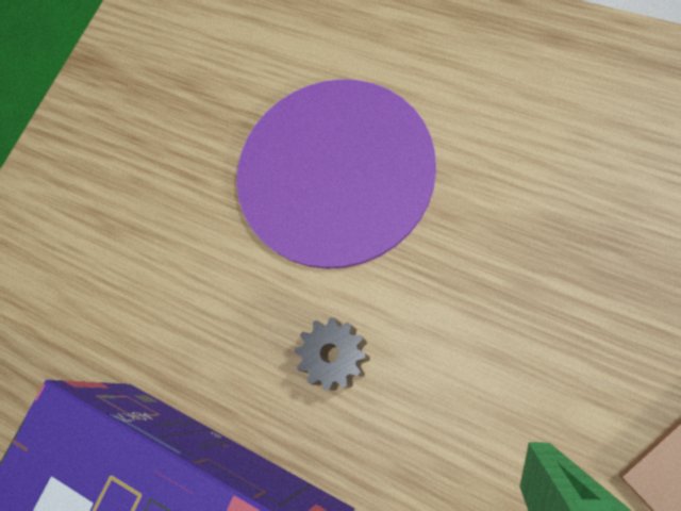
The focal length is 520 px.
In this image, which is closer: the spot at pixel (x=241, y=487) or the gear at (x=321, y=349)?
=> The spot at pixel (x=241, y=487) is closer.
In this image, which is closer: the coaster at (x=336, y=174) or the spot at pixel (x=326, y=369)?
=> The spot at pixel (x=326, y=369) is closer.
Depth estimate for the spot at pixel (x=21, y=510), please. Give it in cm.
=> Approximately 15.8 cm.
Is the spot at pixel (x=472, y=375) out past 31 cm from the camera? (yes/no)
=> No
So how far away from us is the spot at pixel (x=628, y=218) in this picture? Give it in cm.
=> I'd say 19.9 cm.
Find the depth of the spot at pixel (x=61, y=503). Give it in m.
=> I'd say 0.157 m.
